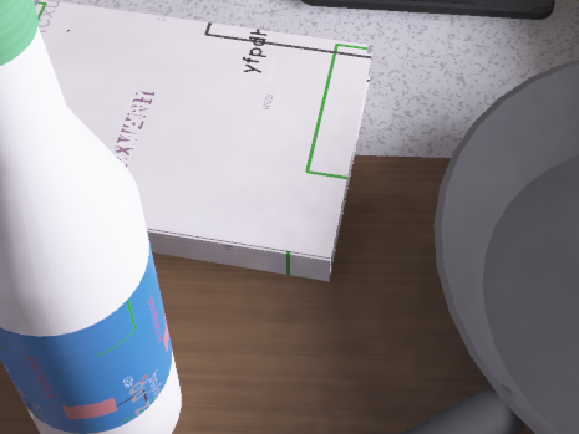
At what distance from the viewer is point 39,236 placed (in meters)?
0.265

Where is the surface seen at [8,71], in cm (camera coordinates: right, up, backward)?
(-6.7, 3.4, -22.8)

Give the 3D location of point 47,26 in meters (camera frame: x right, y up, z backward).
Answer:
(-0.128, 0.101, -0.512)

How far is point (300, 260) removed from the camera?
0.432 m

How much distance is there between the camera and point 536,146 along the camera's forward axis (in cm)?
46.5

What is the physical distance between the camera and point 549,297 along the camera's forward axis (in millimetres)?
431

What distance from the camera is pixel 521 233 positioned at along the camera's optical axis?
0.452 m

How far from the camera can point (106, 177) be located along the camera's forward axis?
0.277m

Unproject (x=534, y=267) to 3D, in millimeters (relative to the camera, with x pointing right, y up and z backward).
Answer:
(113, -24, -441)

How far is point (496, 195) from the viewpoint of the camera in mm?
453

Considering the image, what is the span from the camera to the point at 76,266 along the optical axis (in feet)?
0.903

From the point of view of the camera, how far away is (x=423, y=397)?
0.408 meters

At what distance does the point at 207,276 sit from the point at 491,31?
0.223 metres
